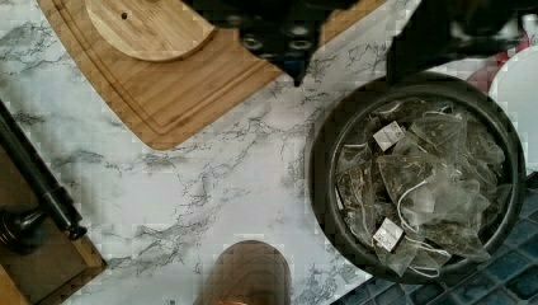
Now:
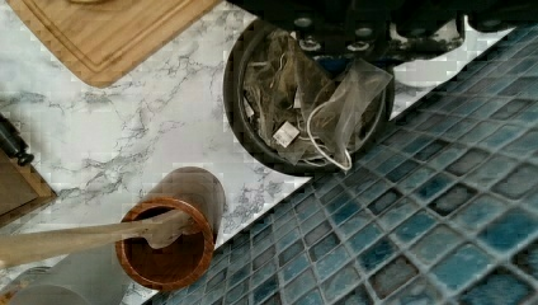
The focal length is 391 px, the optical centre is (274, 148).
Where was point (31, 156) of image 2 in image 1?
[83, 230]
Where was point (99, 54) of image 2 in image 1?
[165, 115]
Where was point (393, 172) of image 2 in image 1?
[519, 280]
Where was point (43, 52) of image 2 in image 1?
[104, 112]
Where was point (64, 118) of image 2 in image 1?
[121, 181]
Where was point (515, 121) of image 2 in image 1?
out of view
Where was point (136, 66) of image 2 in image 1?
[203, 128]
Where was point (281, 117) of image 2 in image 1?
[382, 212]
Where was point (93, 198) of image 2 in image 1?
[145, 270]
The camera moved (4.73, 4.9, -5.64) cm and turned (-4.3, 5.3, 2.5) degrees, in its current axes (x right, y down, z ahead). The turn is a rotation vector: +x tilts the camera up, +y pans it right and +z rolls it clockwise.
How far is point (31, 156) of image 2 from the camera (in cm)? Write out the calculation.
Same point in image 1: (83, 230)
Lens distortion: small
Without the rotation = (83, 230) rotated by (4.3, -5.3, -2.5) degrees = (42, 212)
Disparity in y = 212 - 156 = 56 px
Pixels from centre = 212 - 148 = 64 px
Depth = (focal length * move down - pixels from centre * move ahead) / disparity = (391 * 4.9 - 64 * (-5.64)) / 56 = (1915.9 - (-360.96)) / 56 = 2276.86 / 56 = 40.7 cm
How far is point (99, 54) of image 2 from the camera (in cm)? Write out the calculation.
Same point in image 1: (165, 115)
Lens distortion: small
Without the rotation = (165, 115) rotated by (4.3, -5.3, -2.5) degrees = (122, 89)
Disparity in y = 89 - 54 = 35 px
Pixels from centre = 89 - 148 = -59 px
Depth = (focal length * move down - pixels from centre * move ahead) / disparity = (391 * 4.9 - (-59) * (-5.64)) / 35 = (1915.9 - 332.76) / 35 = 1583.14 / 35 = 45.2 cm
